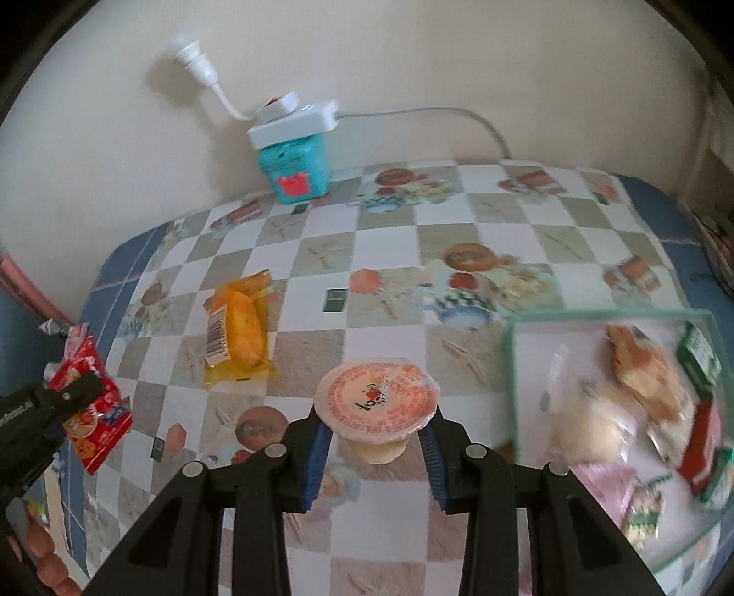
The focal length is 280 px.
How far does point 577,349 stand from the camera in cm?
18.7

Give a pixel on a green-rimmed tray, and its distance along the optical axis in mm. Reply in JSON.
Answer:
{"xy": [513, 365], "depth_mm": 169}

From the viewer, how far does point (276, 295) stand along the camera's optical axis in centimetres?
27.3

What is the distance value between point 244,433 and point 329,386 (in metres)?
0.148

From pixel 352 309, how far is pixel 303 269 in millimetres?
79

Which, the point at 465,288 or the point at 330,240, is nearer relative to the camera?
the point at 465,288

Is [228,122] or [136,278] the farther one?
[136,278]

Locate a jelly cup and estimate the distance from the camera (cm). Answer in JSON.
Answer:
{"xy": [376, 403], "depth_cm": 9.9}

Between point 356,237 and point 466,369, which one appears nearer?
point 466,369

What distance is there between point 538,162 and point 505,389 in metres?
0.349

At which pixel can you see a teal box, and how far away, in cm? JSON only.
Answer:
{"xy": [297, 169], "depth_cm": 30.7}

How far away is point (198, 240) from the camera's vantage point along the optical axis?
368mm

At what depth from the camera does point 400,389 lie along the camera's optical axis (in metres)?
0.106

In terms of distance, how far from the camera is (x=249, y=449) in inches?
7.75

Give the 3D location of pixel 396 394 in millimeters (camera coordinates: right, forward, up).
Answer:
(9, 103, -27)

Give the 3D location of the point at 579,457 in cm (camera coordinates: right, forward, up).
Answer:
(11.9, 11.6, -7.7)

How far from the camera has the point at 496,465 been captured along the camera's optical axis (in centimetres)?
6.9

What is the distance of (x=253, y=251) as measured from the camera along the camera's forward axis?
0.319m

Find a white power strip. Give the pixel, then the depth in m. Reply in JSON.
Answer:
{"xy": [293, 122], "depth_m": 0.260}

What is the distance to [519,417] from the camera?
0.495 ft

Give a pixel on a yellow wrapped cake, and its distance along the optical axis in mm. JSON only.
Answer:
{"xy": [236, 334], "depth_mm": 210}

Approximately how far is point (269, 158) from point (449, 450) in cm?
35.5
